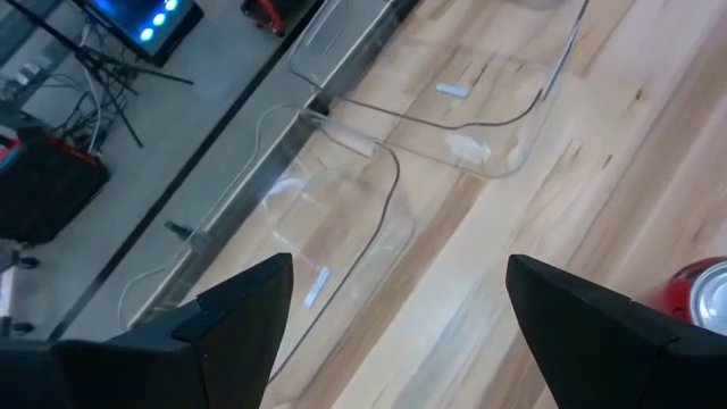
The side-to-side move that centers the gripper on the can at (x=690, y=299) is 6.0 inches to the right.
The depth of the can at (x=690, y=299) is 7.2 inches.
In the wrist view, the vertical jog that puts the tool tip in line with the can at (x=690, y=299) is 2.0 inches down.
